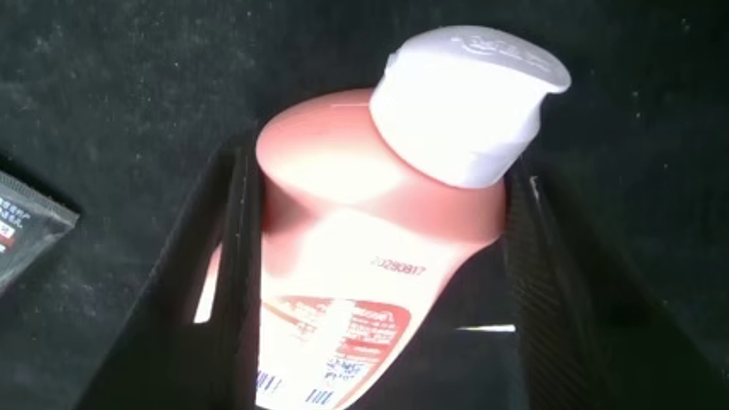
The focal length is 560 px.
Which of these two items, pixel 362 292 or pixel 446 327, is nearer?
pixel 362 292

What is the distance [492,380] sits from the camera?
18.2 cm

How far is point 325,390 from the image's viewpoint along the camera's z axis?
152 millimetres

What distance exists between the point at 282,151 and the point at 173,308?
0.134 feet

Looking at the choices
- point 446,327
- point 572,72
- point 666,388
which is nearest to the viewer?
point 666,388

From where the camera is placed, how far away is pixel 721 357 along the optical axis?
0.528ft

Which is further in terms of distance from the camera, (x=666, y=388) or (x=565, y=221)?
(x=565, y=221)

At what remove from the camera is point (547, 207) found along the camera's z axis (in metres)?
0.11

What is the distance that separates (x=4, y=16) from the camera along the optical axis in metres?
0.11

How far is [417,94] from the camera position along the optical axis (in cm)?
10.5

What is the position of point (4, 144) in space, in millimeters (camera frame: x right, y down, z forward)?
(-89, -15, 132)

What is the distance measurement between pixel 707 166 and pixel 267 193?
0.09 metres

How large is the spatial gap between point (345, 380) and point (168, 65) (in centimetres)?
9.1

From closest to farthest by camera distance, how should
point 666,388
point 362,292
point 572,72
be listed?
1. point 666,388
2. point 572,72
3. point 362,292

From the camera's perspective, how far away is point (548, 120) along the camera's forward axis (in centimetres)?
11.1

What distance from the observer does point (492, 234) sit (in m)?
0.12

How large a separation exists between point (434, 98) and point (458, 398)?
12.4 cm

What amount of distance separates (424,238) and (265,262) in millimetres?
37

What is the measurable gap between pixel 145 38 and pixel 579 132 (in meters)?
0.09

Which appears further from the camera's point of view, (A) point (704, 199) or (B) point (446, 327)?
(B) point (446, 327)

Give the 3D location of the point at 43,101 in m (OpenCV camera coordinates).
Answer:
(-0.073, -0.023, 0.121)

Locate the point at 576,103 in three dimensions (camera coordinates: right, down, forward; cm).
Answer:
(4.1, -2.0, 10.8)

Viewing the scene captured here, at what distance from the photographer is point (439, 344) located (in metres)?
0.17
